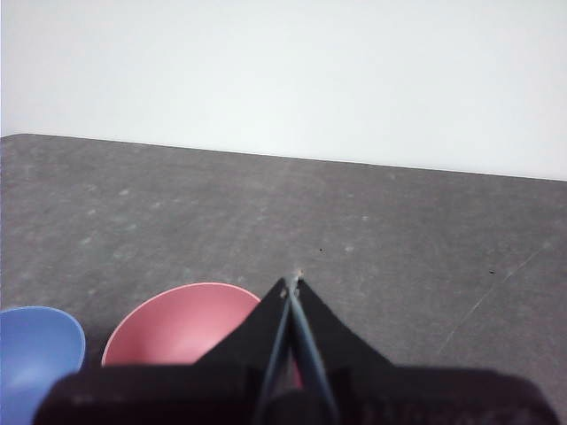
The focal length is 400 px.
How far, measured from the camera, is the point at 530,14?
61.4cm

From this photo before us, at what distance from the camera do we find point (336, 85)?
0.737m

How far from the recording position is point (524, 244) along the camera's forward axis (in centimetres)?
57.6

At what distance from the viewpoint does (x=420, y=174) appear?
760 millimetres

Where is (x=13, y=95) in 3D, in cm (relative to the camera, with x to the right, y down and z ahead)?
(-61.9, -26.0, 89.4)

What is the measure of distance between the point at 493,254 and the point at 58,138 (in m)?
0.920

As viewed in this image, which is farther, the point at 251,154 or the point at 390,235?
the point at 251,154

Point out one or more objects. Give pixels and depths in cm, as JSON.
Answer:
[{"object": "red bowl", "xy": [178, 328], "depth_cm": 41.2}]

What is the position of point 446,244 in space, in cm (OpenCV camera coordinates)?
(22.5, 4.8, 57.8)

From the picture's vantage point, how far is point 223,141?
2.786 ft

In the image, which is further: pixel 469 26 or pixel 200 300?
pixel 469 26

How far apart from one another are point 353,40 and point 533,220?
0.415 metres

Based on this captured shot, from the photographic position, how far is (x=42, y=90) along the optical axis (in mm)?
873

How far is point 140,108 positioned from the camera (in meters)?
0.849

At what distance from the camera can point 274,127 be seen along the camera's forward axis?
31.81 inches

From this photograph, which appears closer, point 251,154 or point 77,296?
point 77,296

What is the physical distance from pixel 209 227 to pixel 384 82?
40.2 cm

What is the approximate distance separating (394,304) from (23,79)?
89.7cm
